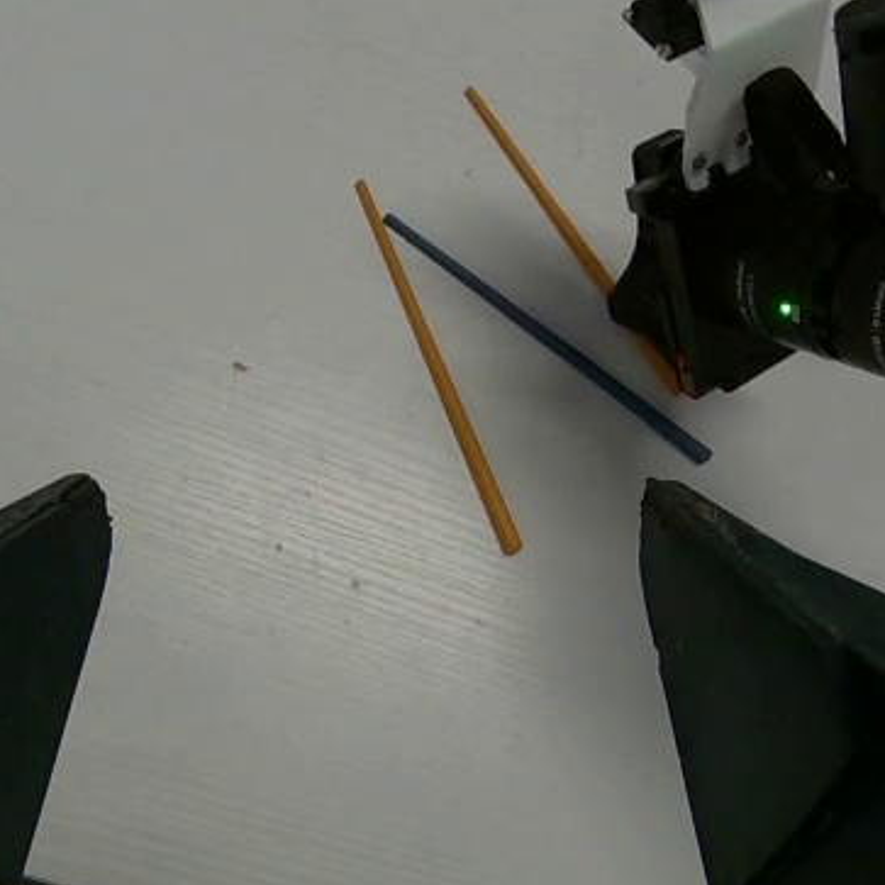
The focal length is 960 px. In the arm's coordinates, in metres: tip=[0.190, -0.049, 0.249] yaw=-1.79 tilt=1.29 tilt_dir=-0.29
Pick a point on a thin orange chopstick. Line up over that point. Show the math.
Thin orange chopstick: pixel (452, 401)
Where the gripper would land: (248, 672)
Offset right in the image ≈ 0.080 m
Offset up in the image ≈ 0.117 m
Image right, in the arm's axes = (cos(yaw), sin(yaw)) = (cos(-1.79), sin(-1.79)) = (-0.217, -0.976)
Image up, in the arm's axes = (-sin(yaw), cos(yaw)) = (0.976, -0.217)
Move = offset right * image right + offset up * image up = 0.080 * (-0.217, -0.976) + 0.117 * (0.976, -0.217) = (0.097, -0.103) m
Target = tip + move = (0.190, -0.049) + (0.097, -0.103) = (0.287, -0.152) m
Distance to move = sqrt(0.097^2 + (-0.103)^2) = 0.141 m
Lined up already (within 0.02 m)? 0.141 >= 0.02, so no
